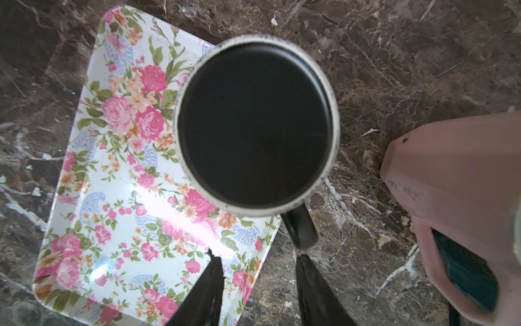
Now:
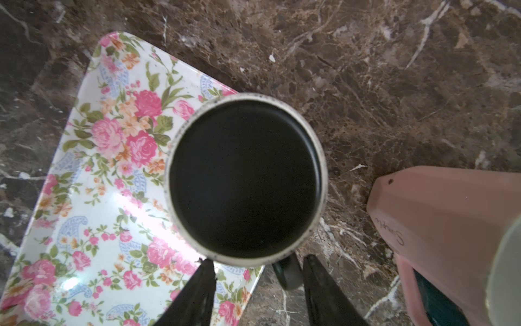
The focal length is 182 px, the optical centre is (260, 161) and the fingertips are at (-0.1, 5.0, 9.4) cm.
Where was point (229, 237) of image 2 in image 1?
[239, 188]
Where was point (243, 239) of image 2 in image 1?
[253, 190]
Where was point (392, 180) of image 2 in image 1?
[407, 139]
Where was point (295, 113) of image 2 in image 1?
[303, 53]
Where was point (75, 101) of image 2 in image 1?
[85, 80]
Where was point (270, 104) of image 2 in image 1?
[275, 45]
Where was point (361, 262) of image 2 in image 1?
[375, 231]
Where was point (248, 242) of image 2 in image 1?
[259, 193]
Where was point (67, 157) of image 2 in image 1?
[82, 135]
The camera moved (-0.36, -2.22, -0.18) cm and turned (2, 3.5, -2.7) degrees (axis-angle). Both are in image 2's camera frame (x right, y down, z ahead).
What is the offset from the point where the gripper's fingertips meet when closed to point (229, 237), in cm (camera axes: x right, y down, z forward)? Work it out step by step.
Match in image 1: (239, 188)
Lens distortion: small, but non-square pixels can throw off triangulation
Depth ≈ 9.1 cm
Right of the camera ≈ -1.6 cm
Down from the camera ≈ 3.5 cm
Offset = (right, down, depth) − fingertips = (-1.6, 3.5, 9.1) − (-0.1, 5.0, 9.4) = (-1.5, -1.5, -0.3) cm
Would closing now pinch that exact spot? maybe
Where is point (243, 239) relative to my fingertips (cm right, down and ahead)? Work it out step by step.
Match in image 1: (253, 190)
Lens distortion: small
With the camera's turn undone = (253, 190) rotated by (-2, -3.5, 2.7) degrees = (240, 196)
Disparity in y = 196 − 239 = -43 px
Pixels from centre = 196 − 161 = 35 px
Depth = (focal length × move down − pixels from centre × move ahead) ÷ disparity = (182 × (-2.22) − 35 × (-0.18)) ÷ (-43) = (-404.04 − (-6.3)) ÷ (-43) = -397.74 ÷ (-43) = 9.2 cm
Right of the camera ≈ -0.9 cm
Down from the camera ≈ 3.7 cm
Offset = (right, down, depth) − fingertips = (-0.9, 3.7, 9.2) − (-0.1, 5.0, 9.4) = (-0.8, -1.3, -0.2) cm
Would closing now pinch that exact spot? maybe
